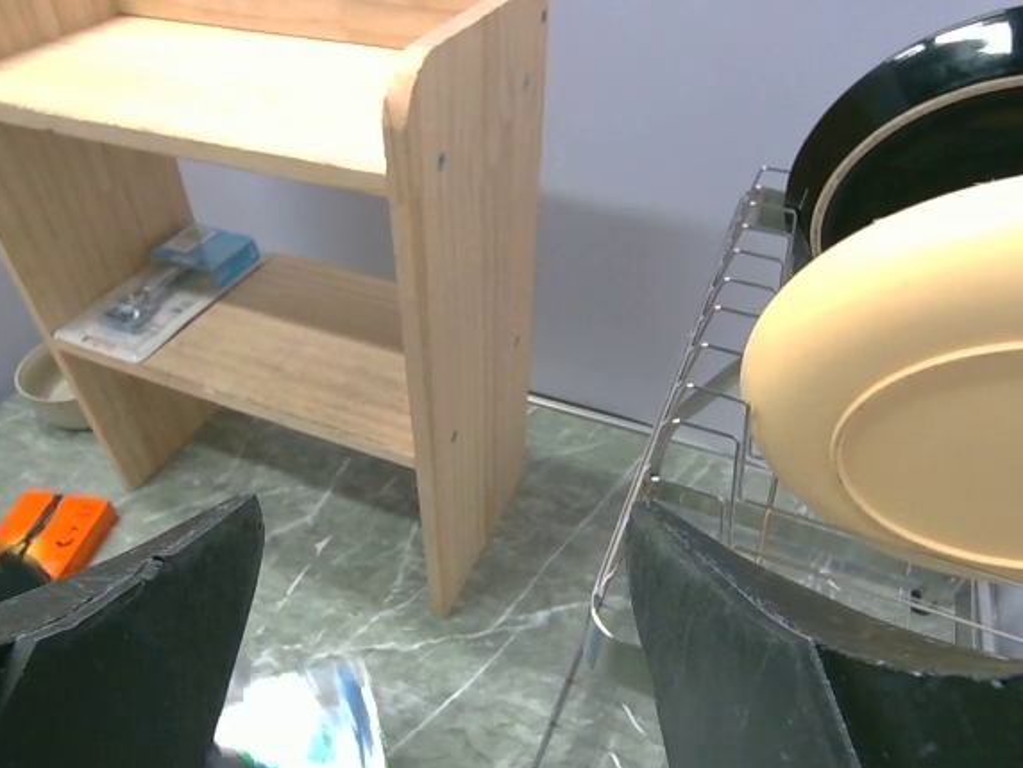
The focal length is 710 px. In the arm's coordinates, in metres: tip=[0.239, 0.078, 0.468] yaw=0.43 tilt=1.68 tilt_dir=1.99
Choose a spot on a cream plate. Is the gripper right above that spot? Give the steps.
Cream plate: pixel (882, 375)
Where the gripper would land: below the image
Offset right in the image ≈ 0.146 m
Offset up in the image ≈ 0.088 m
Image right, in the arm's axes = (cos(yaw), sin(yaw)) = (cos(0.43), sin(0.43)) = (0.909, 0.417)
Image up, in the arm's axes = (-sin(yaw), cos(yaw)) = (-0.417, 0.909)
Move = offset right * image right + offset up * image up = 0.146 * (0.909, 0.417) + 0.088 * (-0.417, 0.909) = (0.096, 0.141) m
Goal = tip + move = (0.239, 0.078) + (0.096, 0.141) = (0.335, 0.219) m
Distance to move = sqrt(0.096^2 + 0.141^2) = 0.171 m
Lined up (within 0.02 m)? 0.171 >= 0.02, so no
